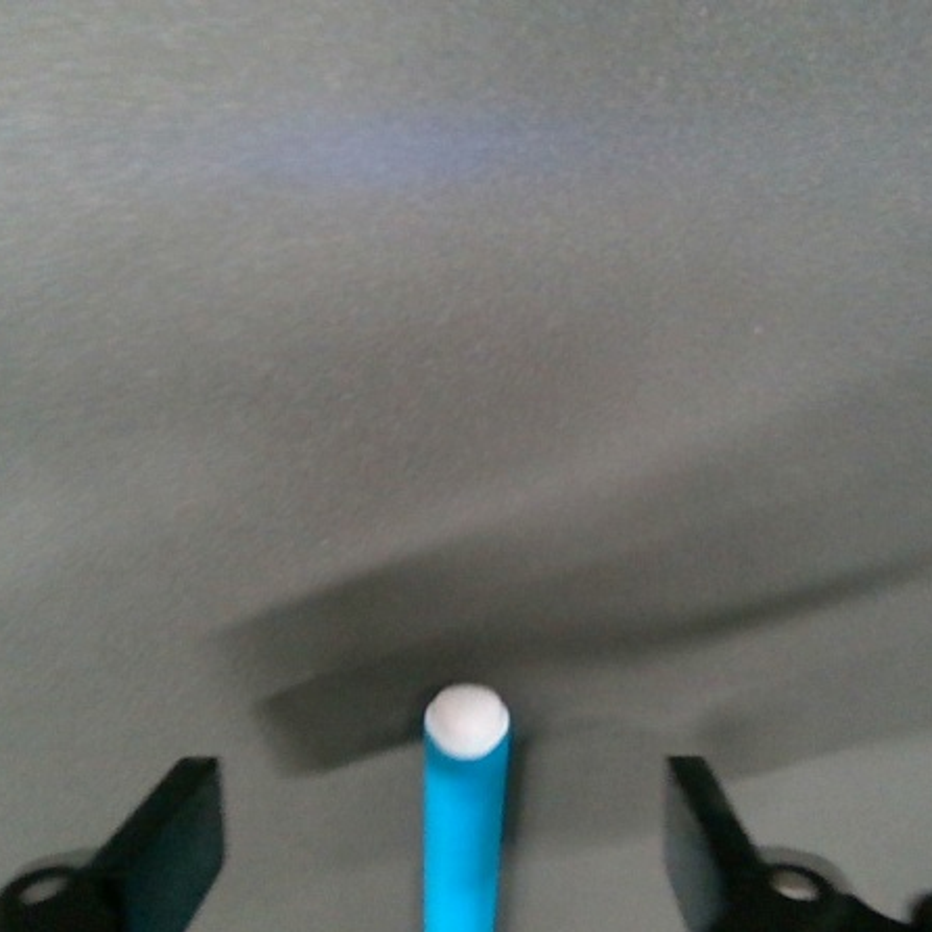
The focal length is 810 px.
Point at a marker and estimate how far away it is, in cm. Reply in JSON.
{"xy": [467, 721], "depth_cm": 13.8}
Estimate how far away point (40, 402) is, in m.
0.120
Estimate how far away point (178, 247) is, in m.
0.109
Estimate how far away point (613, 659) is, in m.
0.142
